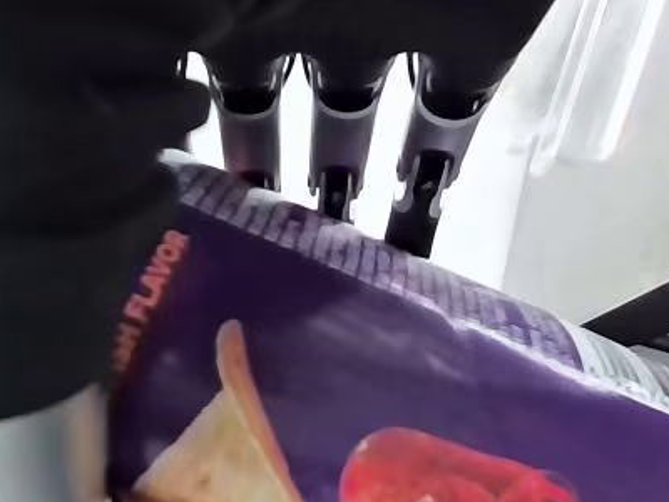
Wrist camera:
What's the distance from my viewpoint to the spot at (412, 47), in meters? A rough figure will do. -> 0.08 meters
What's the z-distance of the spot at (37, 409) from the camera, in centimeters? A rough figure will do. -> 6 centimeters
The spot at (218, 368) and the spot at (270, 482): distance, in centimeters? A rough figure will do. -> 2 centimeters
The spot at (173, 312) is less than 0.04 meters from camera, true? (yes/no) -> no
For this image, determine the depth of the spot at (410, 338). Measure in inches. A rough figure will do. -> 4 inches
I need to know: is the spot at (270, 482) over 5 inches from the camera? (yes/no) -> no
